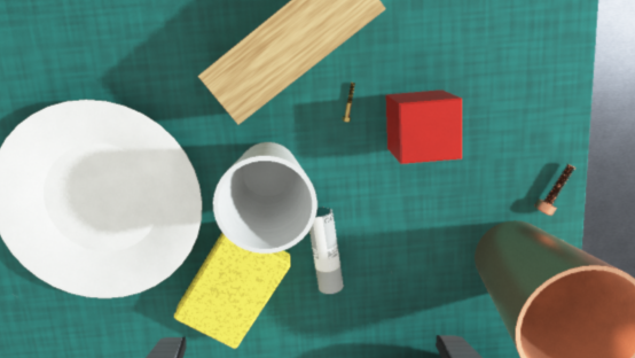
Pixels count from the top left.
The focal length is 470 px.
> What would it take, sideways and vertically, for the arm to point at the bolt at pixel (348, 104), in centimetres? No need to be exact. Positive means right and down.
[4, -5]
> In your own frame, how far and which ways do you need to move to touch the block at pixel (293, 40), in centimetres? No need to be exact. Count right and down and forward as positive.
[0, -10, 19]
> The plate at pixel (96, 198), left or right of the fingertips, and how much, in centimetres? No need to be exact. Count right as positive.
-16
